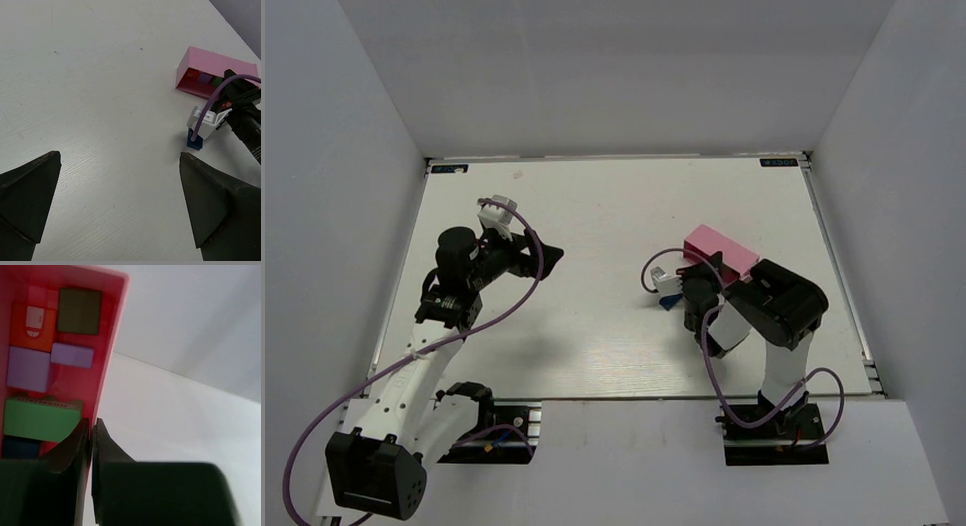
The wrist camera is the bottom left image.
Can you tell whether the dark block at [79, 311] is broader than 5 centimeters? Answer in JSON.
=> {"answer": false}
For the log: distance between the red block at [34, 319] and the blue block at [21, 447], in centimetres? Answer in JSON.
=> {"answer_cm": 9.6}
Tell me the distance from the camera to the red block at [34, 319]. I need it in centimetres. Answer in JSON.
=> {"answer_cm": 14.5}
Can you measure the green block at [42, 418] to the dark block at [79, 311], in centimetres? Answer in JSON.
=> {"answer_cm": 8.2}
